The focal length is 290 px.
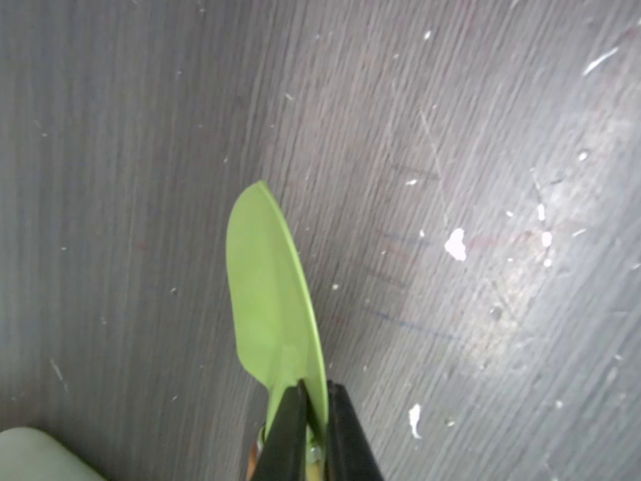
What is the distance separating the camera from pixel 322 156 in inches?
4.42

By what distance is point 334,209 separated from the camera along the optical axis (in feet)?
0.379

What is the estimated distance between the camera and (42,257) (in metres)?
0.156

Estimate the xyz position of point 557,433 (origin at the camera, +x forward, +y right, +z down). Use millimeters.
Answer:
(116, 90, 69)

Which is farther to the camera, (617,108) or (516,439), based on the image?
(516,439)

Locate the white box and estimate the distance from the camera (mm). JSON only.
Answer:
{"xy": [9, 466], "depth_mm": 173}

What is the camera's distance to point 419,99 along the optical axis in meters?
0.101

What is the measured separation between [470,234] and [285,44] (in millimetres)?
93

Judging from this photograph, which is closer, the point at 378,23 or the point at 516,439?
the point at 378,23

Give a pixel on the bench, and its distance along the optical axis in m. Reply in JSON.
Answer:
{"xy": [64, 166], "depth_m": 0.140}

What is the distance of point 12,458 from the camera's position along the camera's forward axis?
0.176 m

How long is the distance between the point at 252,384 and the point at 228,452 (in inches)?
1.77

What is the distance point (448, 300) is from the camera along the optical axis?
11.4 centimetres

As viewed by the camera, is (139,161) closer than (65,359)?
Yes

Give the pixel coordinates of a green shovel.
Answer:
(268,280)

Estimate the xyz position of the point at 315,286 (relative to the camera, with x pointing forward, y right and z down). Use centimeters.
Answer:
(12.4, -0.2, 1.8)

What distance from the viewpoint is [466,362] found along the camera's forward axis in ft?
0.385

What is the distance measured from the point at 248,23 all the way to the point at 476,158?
3.71 inches

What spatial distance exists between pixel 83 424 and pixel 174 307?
112 mm

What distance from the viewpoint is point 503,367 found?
0.115 metres
